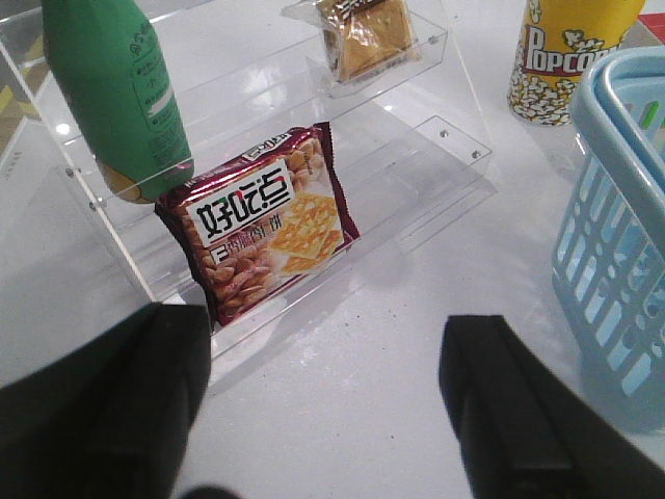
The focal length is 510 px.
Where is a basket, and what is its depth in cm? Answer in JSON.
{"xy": [608, 280], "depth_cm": 35.1}
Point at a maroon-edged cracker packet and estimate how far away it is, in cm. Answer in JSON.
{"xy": [260, 222], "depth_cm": 38.2}
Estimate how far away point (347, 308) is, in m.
0.437
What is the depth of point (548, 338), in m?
0.415
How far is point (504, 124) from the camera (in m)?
0.591
